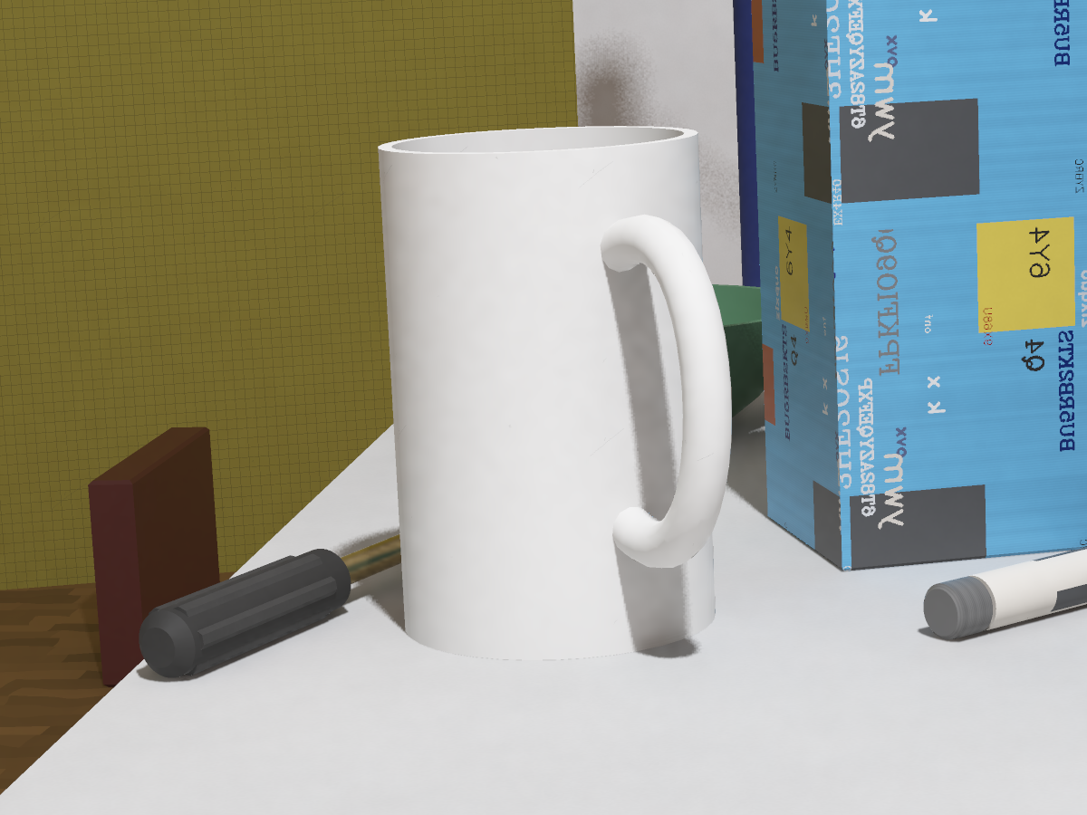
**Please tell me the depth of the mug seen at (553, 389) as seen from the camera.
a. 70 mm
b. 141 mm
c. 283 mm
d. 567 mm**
d

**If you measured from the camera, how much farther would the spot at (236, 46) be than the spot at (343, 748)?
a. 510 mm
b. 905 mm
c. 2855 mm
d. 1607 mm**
c

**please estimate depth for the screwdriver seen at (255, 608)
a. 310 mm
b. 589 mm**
b

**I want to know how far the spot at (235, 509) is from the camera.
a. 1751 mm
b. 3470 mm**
b

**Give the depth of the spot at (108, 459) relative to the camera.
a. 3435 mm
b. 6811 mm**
a

